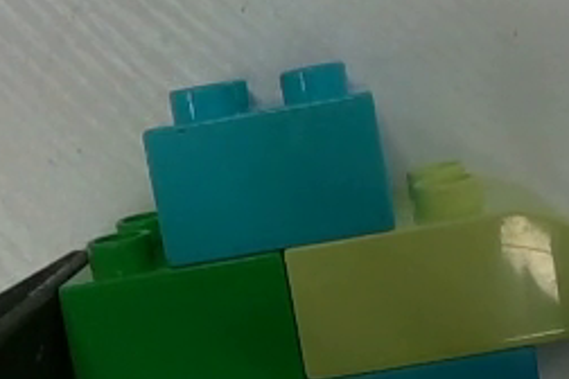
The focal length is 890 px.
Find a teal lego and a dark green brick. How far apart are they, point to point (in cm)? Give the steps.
Teal lego: pixel (249, 177), depth ~ 11.9 cm
Dark green brick: pixel (163, 335), depth ~ 12.1 cm
Gap in the image plane ~ 2.5 cm
Depth gap = 12.1 - 11.9 = 0.2 cm
Straight-line distance = sqrt(gap in the image plane**2 + depth gap**2) = sqrt(2.5**2 + 0.2**2) = 2.5 cm
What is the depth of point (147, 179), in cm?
15.1
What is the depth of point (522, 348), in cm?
12.0
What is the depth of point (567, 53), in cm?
14.9
